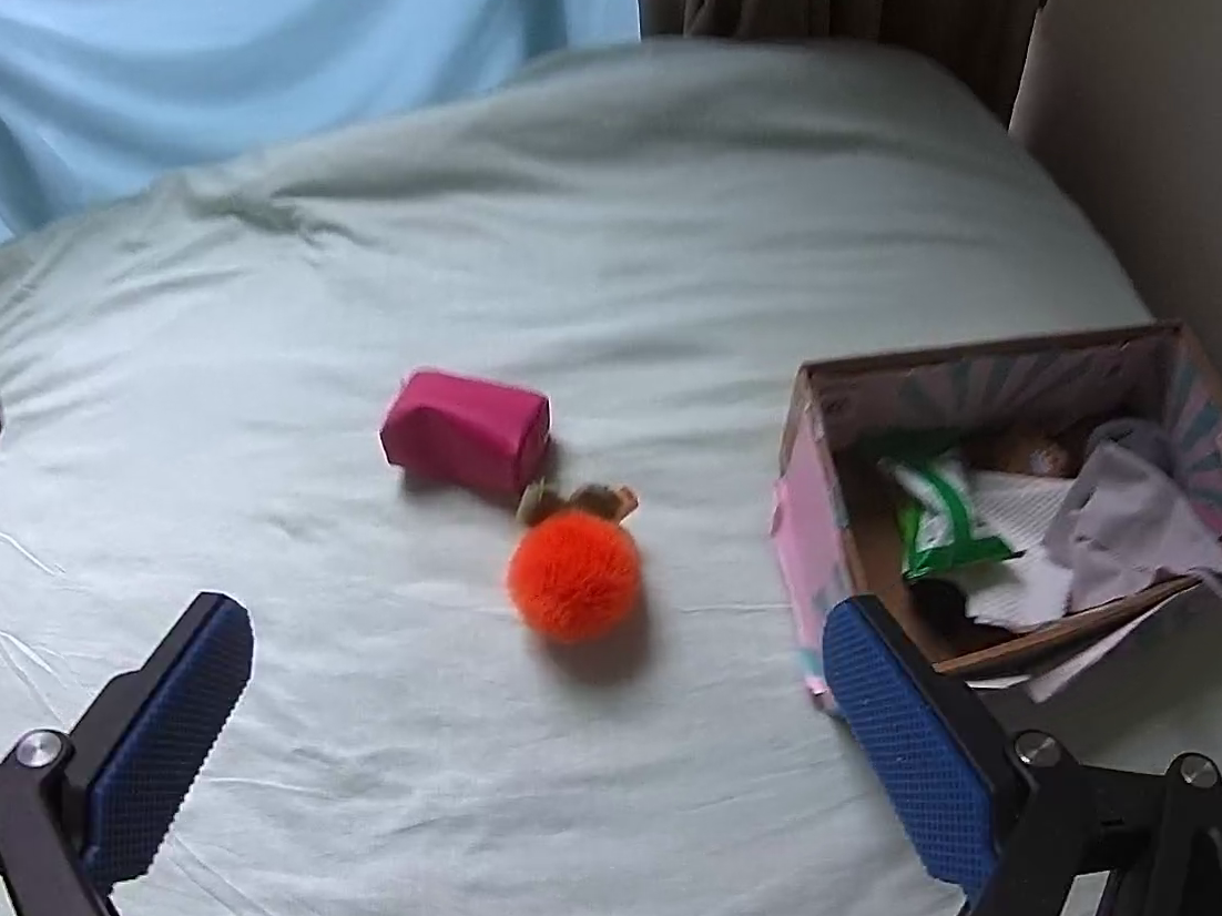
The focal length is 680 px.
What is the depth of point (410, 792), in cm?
31.8
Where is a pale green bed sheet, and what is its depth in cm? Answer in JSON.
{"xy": [420, 850], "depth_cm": 29.9}
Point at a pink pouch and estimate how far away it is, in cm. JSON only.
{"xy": [467, 428], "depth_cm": 39.3}
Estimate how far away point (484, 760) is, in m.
0.325
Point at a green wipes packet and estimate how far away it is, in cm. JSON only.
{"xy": [942, 522], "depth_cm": 29.9}
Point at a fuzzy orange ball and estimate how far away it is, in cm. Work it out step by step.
Position in the image: (572, 574)
Edges: (518, 613), (634, 540)
Span in pixels = sqrt((634 - 518)^2 + (613 - 540)^2) = 137 px
True span ≈ 6.9 cm
Depth = focal length * true span / span in pixels = 680 * 6.9 / 137 = 34.2 cm
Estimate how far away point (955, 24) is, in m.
0.647
